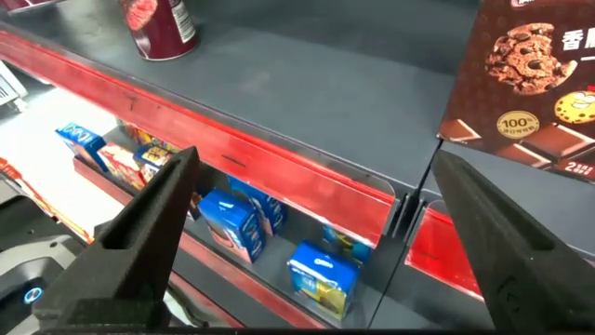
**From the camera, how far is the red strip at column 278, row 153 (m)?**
0.225 m

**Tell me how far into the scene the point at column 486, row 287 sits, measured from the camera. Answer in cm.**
8.8 cm

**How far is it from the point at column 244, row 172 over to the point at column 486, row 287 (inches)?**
7.6 in

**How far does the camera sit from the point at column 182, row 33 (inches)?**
12.2 in

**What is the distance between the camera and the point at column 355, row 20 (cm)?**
33.0 cm

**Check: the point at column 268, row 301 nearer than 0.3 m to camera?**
no

